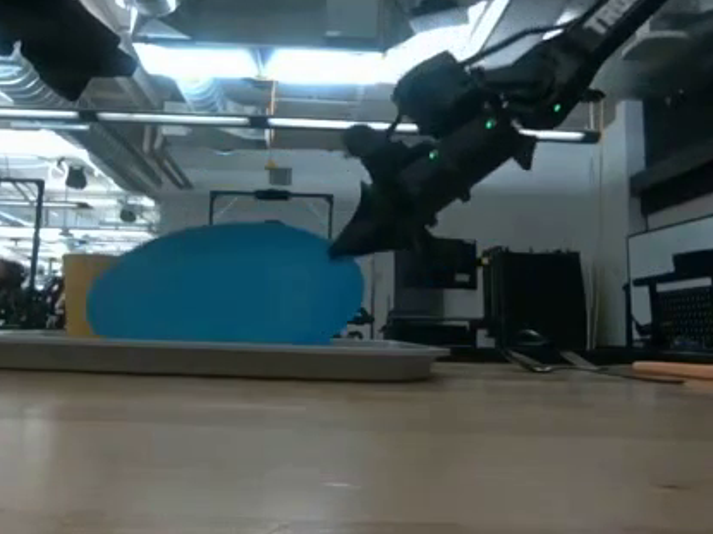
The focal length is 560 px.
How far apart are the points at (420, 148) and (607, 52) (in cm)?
18.6
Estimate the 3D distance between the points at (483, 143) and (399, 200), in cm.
9.5
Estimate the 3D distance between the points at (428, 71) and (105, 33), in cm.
32.8
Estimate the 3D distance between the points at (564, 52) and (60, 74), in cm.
41.7
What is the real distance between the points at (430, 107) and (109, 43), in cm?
32.0
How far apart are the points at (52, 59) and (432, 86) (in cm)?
34.4
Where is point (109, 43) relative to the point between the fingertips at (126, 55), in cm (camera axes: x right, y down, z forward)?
-0.5, -0.1, -1.7
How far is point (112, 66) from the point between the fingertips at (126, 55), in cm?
1.9
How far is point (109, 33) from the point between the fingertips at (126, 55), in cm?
1.9
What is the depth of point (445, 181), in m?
0.534
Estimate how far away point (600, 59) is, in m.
0.512
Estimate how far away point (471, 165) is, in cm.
53.3
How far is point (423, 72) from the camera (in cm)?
56.5
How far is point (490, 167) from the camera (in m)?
0.541
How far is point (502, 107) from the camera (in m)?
0.583
